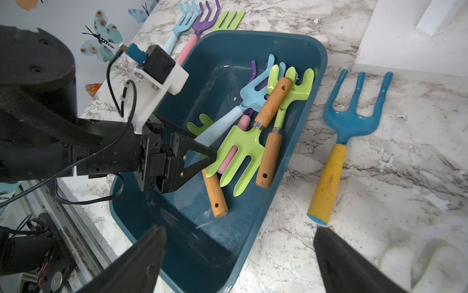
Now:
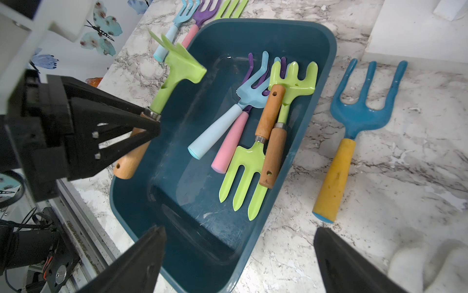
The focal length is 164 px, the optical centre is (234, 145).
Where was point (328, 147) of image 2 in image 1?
[321, 152]
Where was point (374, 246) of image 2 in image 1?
[365, 247]
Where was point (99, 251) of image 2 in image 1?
[95, 257]
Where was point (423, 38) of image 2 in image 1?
[407, 51]
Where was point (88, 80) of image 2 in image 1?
[87, 86]
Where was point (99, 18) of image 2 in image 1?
[99, 26]
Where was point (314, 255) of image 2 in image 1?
[310, 256]
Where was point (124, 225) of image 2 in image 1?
[124, 229]
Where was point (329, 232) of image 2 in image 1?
on the gripper
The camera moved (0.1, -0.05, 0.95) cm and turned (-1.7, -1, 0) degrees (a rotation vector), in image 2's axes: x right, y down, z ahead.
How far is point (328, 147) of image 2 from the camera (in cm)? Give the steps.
In image 1: (321, 152)
Lens distortion: small
Without the rotation = (321, 152) rotated by (1.7, 1, 0) degrees = (325, 147)
Disparity in x = 325 − 328 = -3 px, too small to triangulate
Depth ≈ 23.3 cm
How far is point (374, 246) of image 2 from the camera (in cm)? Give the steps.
In image 1: (365, 247)
Lens distortion: small, but non-square pixels can throw off triangulation
Depth ≈ 18.5 cm
